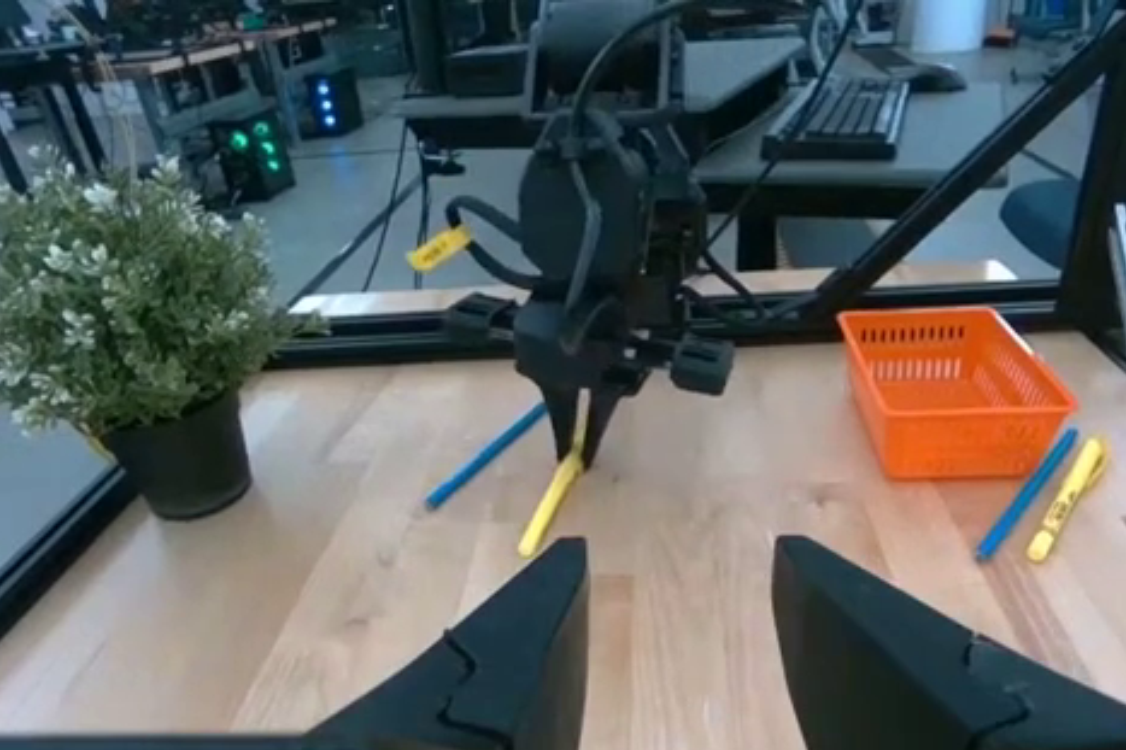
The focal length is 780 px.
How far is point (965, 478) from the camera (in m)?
0.488
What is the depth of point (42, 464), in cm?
226.0
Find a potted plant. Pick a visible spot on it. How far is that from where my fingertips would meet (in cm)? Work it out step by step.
Where the fingertips would meet: pixel (688, 578), depth ≈ 11.0 cm
Potted plant: pixel (114, 302), depth ≈ 39.5 cm
Ahead = object depth − fingertip depth = 39.5 − 11.0 = 28.5 cm
Right of the fingertips ≈ -26.6 cm
Down from the fingertips ≈ -9.0 cm
Total distance = √(ahead² + right² + down²) = √(28.5² + (-26.6)² + (-9.0)²) = 40.0 cm
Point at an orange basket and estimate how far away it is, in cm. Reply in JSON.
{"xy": [939, 362], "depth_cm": 59.1}
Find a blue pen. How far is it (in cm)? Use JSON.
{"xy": [1052, 461], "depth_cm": 49.0}
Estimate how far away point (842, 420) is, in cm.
55.9
